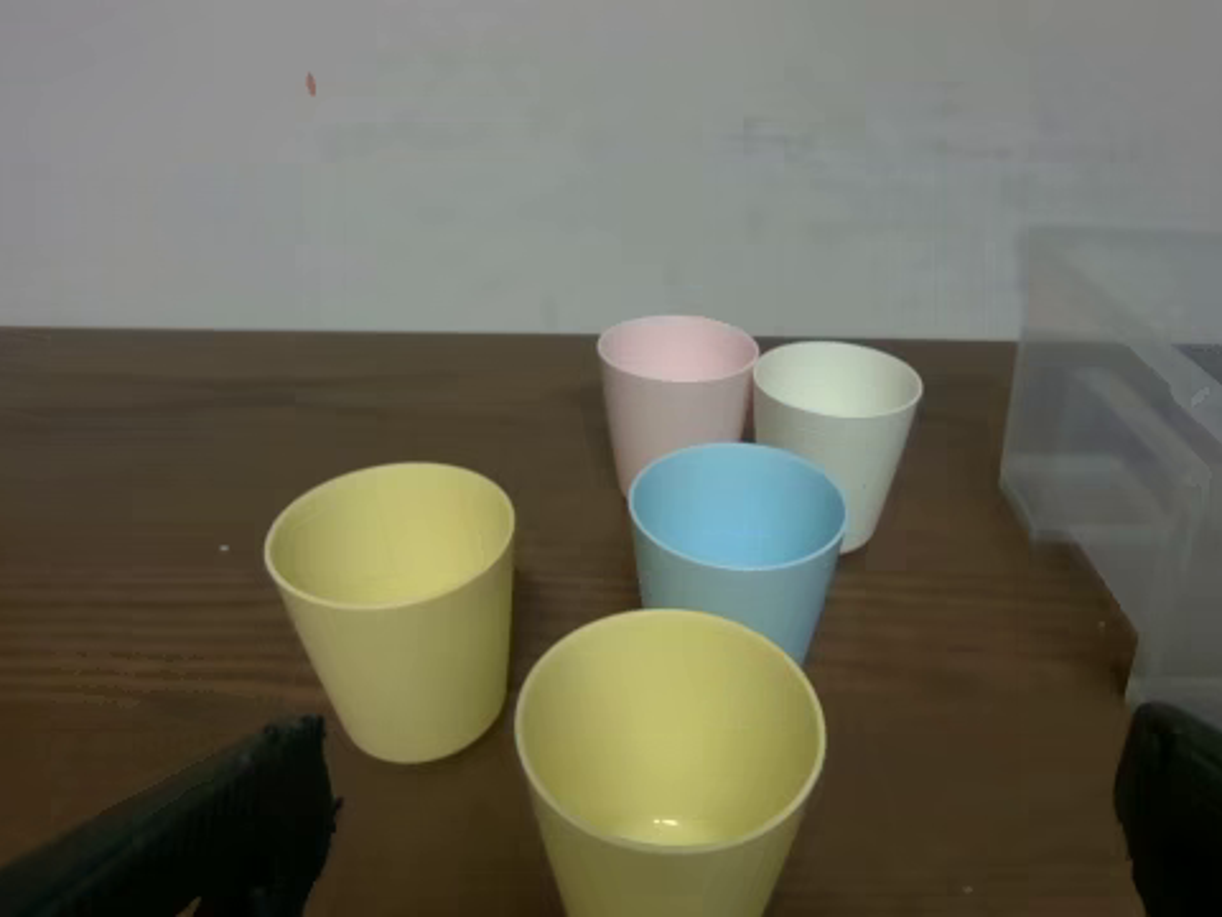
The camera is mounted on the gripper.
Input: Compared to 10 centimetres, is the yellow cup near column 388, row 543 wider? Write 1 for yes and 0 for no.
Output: 0
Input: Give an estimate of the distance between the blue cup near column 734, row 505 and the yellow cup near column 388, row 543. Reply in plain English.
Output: Between the blue cup near column 734, row 505 and the yellow cup near column 388, row 543, the distance is 12.8 centimetres.
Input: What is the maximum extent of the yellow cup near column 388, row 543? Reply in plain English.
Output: Along its longest axis, the yellow cup near column 388, row 543 measures 10.0 centimetres.
